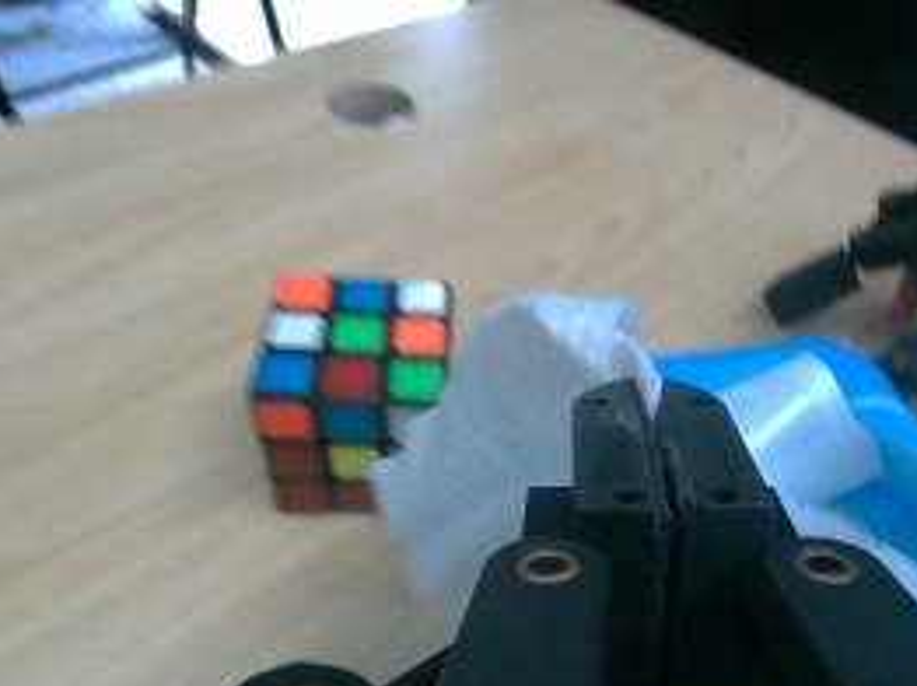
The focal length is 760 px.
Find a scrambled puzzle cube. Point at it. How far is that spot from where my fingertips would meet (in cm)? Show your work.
Where the fingertips would meet: pixel (635, 471), depth: about 11.4 cm
Scrambled puzzle cube: pixel (351, 362), depth: about 22.5 cm
Ahead = object depth - fingertip depth = 22.5 - 11.4 = 11.1 cm
Right of the fingertips: about -7.4 cm
Down from the fingertips: about -2.5 cm
Total distance = sqrt(ahead^2 + right^2 + down^2) = sqrt(11.1^2 + (-7.4)^2 + (-2.5)^2) = 13.6 cm
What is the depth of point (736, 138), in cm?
46.5
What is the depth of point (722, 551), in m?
0.077
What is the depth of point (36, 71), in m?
1.524
